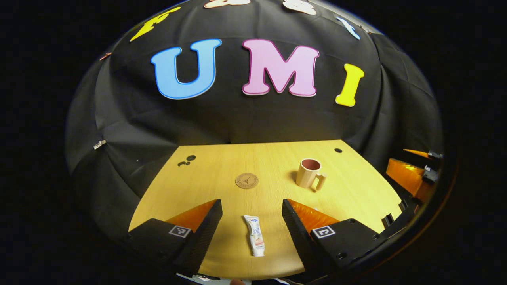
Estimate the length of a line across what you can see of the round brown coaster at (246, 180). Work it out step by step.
Actual size ≈ 9.3 cm
Edge pixels: (235, 181), (258, 181)
Size in the image = 258 − 235 = 23 px
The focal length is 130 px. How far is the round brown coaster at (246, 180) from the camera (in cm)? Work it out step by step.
Depth = focal length × actual size / size in the image = 130 × 9.3 / 23 = 52.6 cm
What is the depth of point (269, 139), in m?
0.716
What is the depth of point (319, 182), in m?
0.379
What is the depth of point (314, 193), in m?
0.406
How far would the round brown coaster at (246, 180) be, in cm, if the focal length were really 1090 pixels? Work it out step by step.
Depth = focal length × actual size / size in the image = 1090 × 9.3 / 23 = 440.7 cm
